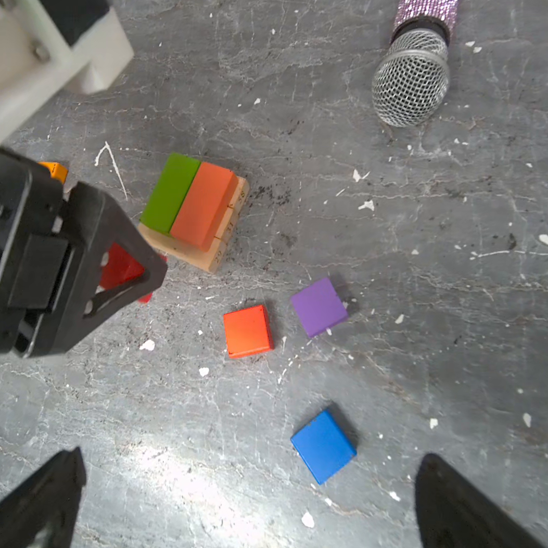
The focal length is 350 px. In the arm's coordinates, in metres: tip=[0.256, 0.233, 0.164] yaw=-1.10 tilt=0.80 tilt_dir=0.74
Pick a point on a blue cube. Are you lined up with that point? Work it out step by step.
Blue cube: pixel (323, 446)
Where the gripper would land if lowered vertically: (306, 416)
Offset right in the picture ≈ 0.012 m
Offset up in the picture ≈ -0.015 m
Picture right, in the arm's axes = (cos(yaw), sin(yaw)) = (cos(-1.10), sin(-1.10)) = (0.454, -0.891)
Picture up, in the arm's axes = (-sin(yaw), cos(yaw)) = (0.891, 0.454)
Move = offset right * picture right + offset up * picture up = 0.012 * (0.454, -0.891) + (-0.015) * (0.891, 0.454) = (-0.008, -0.018) m
Goal = tip + move = (0.256, 0.233) + (-0.008, -0.018) = (0.248, 0.215) m
Length of the move = sqrt((-0.008)^2 + (-0.018)^2) = 0.01970 m
Lined up (within 0.02 m)? 0.01970 < 0.02, so yes
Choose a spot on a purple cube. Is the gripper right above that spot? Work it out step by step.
Purple cube: pixel (316, 303)
Where the gripper would land if lowered vertically: (306, 416)
Offset right in the picture ≈ 0.013 m
Offset up in the picture ≈ 0.069 m
Picture right, in the arm's axes = (cos(yaw), sin(yaw)) = (cos(-1.10), sin(-1.10)) = (0.454, -0.891)
Picture up, in the arm's axes = (-sin(yaw), cos(yaw)) = (0.891, 0.454)
Move = offset right * picture right + offset up * picture up = 0.013 * (0.454, -0.891) + 0.069 * (0.891, 0.454) = (0.067, 0.020) m
Goal = tip + move = (0.256, 0.233) + (0.067, 0.020) = (0.323, 0.253) m
Length of the move = sqrt(0.067^2 + 0.020^2) = 0.070 m
Lined up (within 0.02 m)? 0.070 >= 0.02, so no
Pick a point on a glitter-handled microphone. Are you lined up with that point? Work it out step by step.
Glitter-handled microphone: pixel (413, 76)
Where the gripper would land if lowered vertically: (306, 416)
Offset right in the picture ≈ 0.085 m
Offset up in the picture ≈ 0.197 m
Picture right, in the arm's axes = (cos(yaw), sin(yaw)) = (cos(-1.10), sin(-1.10)) = (0.454, -0.891)
Picture up, in the arm's axes = (-sin(yaw), cos(yaw)) = (0.891, 0.454)
Move = offset right * picture right + offset up * picture up = 0.085 * (0.454, -0.891) + 0.197 * (0.891, 0.454) = (0.214, 0.014) m
Goal = tip + move = (0.256, 0.233) + (0.214, 0.014) = (0.470, 0.247) m
Length of the move = sqrt(0.214^2 + 0.014^2) = 0.214 m
Lined up (within 0.02 m)? 0.214 >= 0.02, so no
